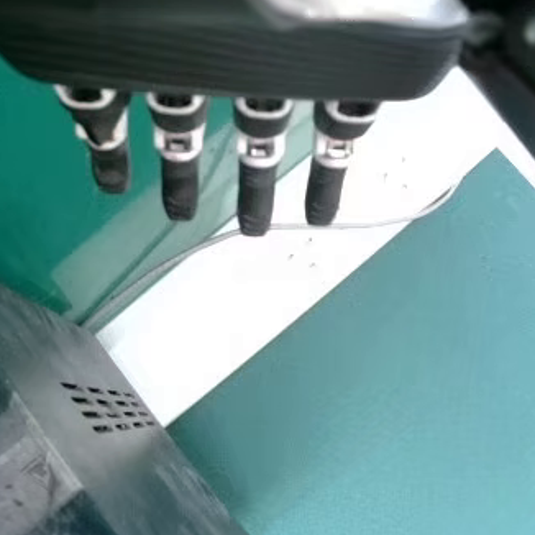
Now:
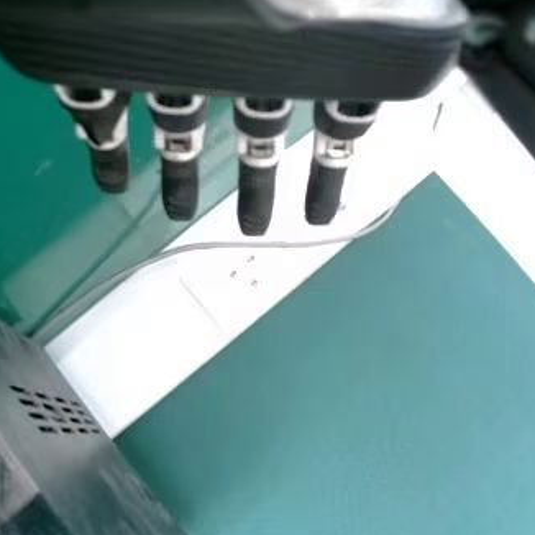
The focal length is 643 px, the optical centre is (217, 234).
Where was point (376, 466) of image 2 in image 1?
[438, 455]
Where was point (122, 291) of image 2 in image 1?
[175, 275]
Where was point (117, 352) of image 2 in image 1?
[170, 338]
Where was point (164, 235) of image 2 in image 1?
[217, 219]
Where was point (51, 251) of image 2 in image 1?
[102, 237]
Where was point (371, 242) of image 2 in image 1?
[430, 223]
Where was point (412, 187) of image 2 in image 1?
[475, 164]
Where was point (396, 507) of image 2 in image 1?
[458, 498]
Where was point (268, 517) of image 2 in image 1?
[326, 508]
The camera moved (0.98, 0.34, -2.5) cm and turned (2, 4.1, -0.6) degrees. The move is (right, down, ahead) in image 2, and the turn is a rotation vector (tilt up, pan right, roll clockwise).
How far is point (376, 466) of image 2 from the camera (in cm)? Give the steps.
Match in image 1: (438, 455)
Lens distortion: too large to triangulate
Depth ≈ 61.0 cm
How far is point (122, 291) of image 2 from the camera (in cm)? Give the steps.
Match in image 1: (175, 275)
Lens distortion: small
Without the rotation = (175, 275) rotated by (-2, -4.1, 0.6) degrees = (128, 297)
Parallax in x = 128 - 122 = 6 px, too small to triangulate
Depth ≈ 63.8 cm
